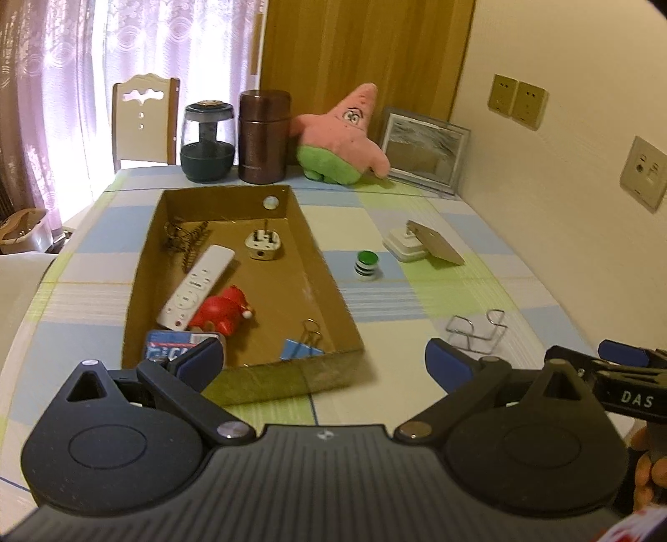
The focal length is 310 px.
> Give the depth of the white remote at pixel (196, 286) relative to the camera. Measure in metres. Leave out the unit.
0.359
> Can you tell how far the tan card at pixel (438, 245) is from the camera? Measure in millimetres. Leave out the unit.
496
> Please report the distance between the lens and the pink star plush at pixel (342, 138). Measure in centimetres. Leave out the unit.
60.1
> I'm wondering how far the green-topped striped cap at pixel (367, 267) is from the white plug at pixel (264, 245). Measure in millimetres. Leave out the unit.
149
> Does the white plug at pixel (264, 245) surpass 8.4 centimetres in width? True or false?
false
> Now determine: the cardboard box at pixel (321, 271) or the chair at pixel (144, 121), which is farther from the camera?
chair
